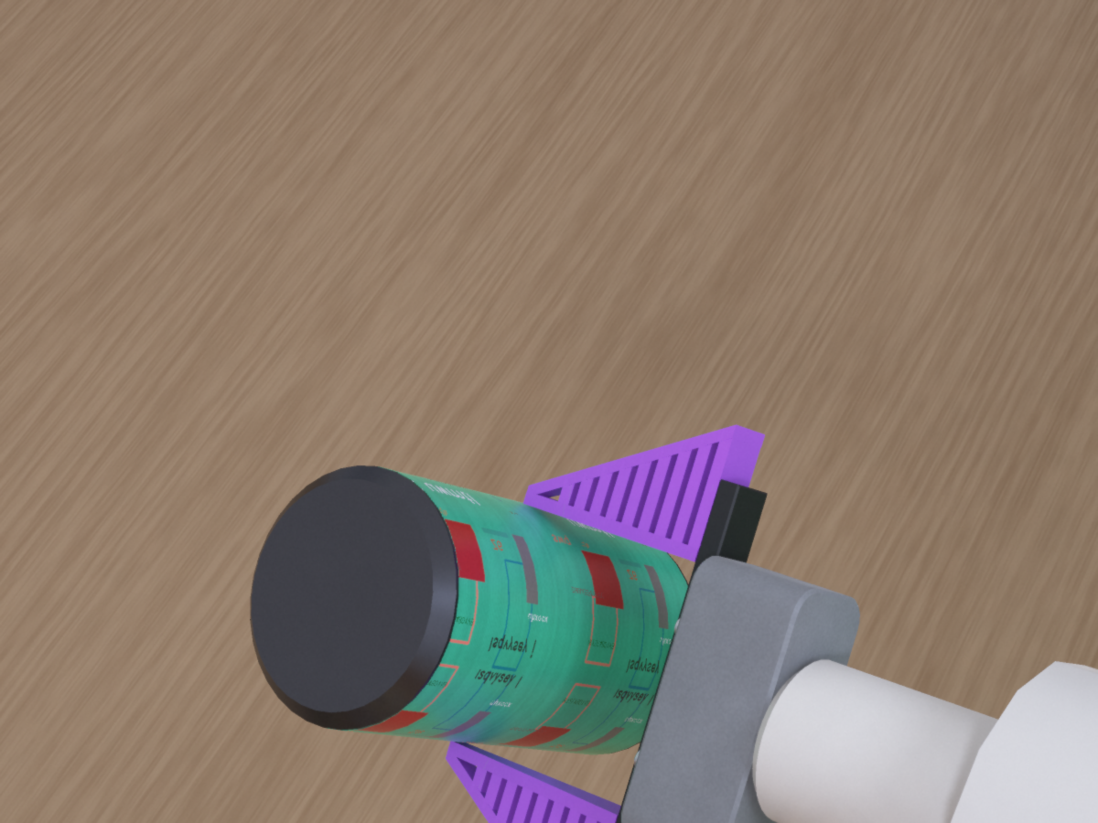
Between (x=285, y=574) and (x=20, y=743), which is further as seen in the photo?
(x=20, y=743)

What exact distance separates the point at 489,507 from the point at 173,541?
1.473 meters

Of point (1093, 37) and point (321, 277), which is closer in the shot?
point (321, 277)

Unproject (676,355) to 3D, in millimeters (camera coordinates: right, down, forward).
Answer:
(120, -53, 2129)

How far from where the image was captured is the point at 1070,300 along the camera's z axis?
84.93 inches

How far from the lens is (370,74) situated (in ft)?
7.820

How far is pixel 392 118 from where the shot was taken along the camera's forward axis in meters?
2.341

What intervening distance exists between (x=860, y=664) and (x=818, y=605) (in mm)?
1391

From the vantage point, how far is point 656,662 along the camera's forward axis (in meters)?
0.617

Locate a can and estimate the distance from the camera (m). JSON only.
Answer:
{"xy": [459, 616], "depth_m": 0.543}

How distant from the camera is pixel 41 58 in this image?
241.4 cm

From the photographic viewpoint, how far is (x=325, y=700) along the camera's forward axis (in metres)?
0.554

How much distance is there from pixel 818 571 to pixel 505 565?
1433 millimetres

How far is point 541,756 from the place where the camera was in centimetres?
186.3

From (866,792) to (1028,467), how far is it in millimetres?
1564

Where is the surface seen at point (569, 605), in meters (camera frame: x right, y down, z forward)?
(0.005, 0.050, 0.582)

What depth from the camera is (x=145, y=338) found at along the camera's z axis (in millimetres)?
2162

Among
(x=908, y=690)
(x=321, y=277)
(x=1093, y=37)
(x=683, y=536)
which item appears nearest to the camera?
(x=908, y=690)
